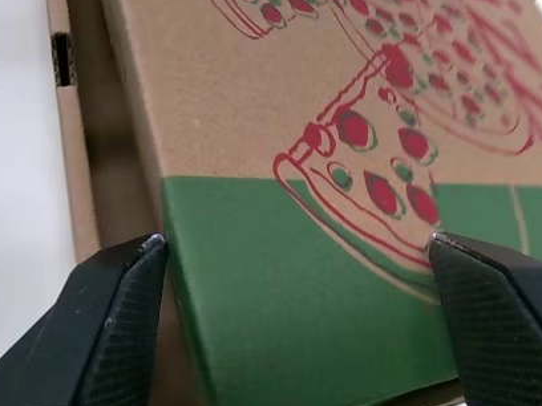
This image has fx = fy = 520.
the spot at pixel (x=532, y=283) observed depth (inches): 3
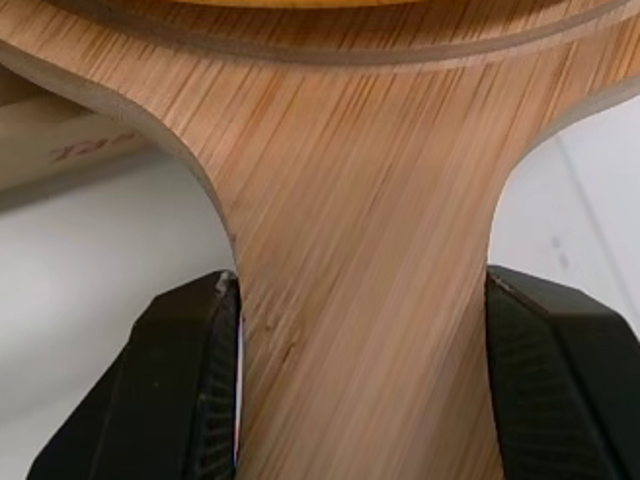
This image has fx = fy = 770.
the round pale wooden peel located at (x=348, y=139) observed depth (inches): 4
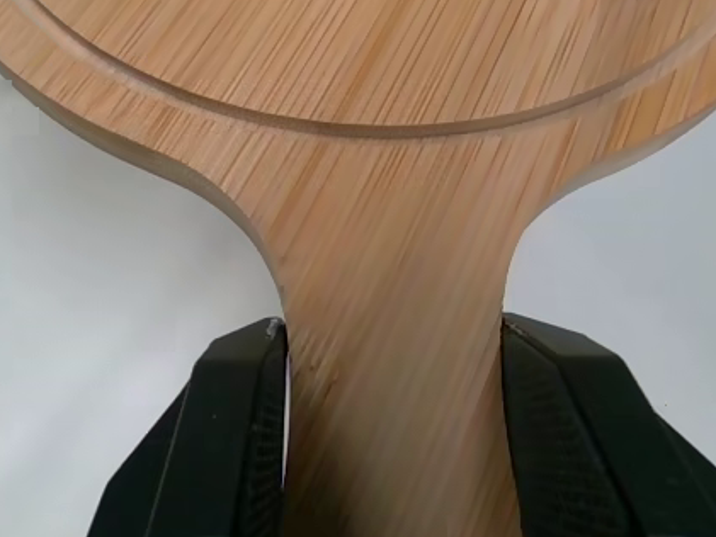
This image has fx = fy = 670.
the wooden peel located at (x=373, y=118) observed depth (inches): 4
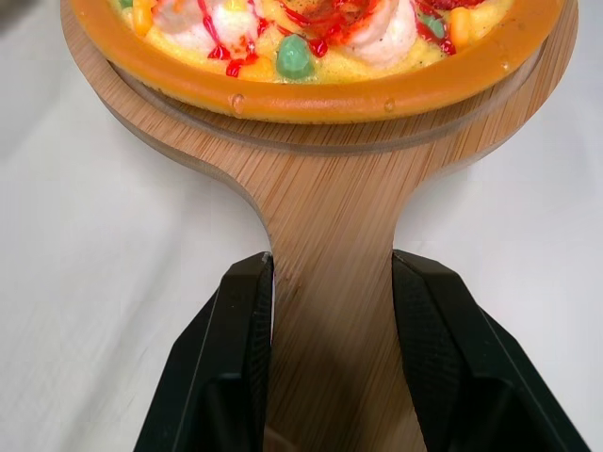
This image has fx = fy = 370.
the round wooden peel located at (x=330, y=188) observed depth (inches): 4
